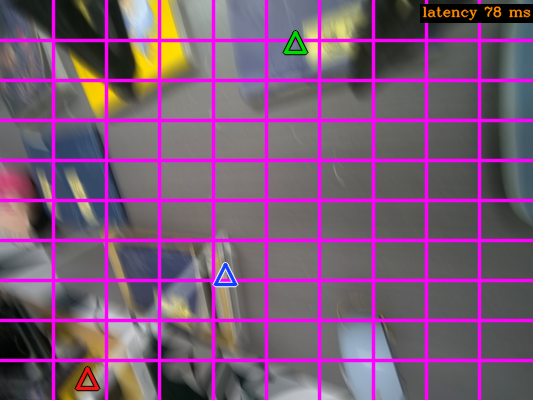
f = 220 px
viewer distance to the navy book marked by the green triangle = 24cm
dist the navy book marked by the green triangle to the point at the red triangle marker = 37cm
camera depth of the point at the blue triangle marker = 35cm
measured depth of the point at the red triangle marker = 19cm
